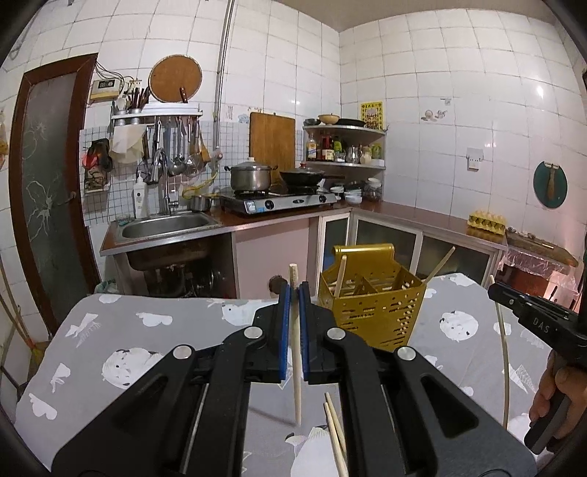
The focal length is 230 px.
- From the camera, how far is the yellow perforated utensil holder at column 371, row 304?
- 0.277 m.
- closest to cam between the sink at column 165, row 226 and the point at column 219, row 266?
- The sink at column 165, row 226.
- I need to know which of the pot at column 253, row 178 and the point at column 132, row 339 is farther from the camera.
- The pot at column 253, row 178.
- how much farther is the point at column 335, row 74 compared to the point at column 265, row 365
- 1.898 m.
- So how far away from us is the point at column 274, row 414 in this picture?
- 0.215 m.
- how far away is the point at column 305, row 42 from the camera in this shot
- 1.608 m.
- I need to know: is the point at column 372, row 220 over 0.9 m from the camera? Yes or no?
- Yes.
